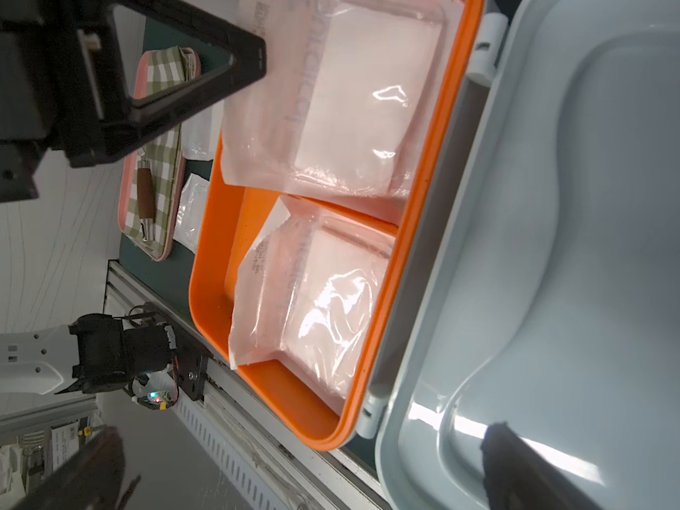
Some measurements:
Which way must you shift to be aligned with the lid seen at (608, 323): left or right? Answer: Right, judging by the image.
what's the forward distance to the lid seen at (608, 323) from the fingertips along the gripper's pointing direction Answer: About 5 centimeters.
